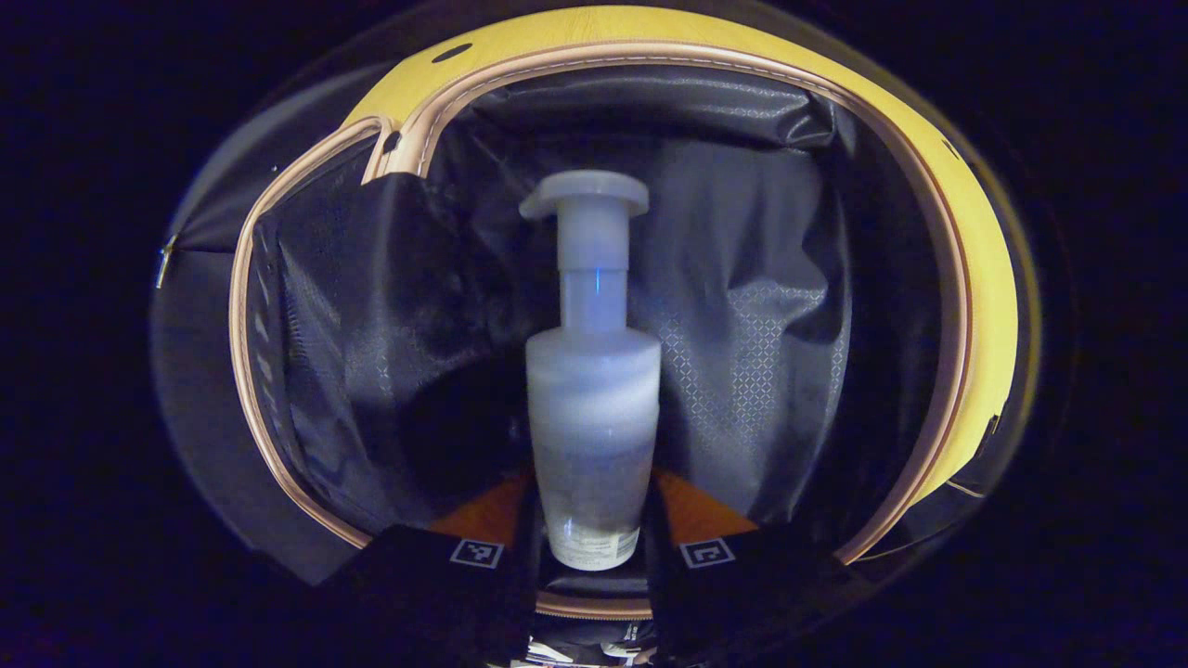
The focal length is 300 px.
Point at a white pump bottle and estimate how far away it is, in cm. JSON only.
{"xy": [591, 358], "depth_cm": 7.4}
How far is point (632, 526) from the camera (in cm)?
8.7
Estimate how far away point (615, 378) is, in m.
0.075
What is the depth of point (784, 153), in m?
0.107
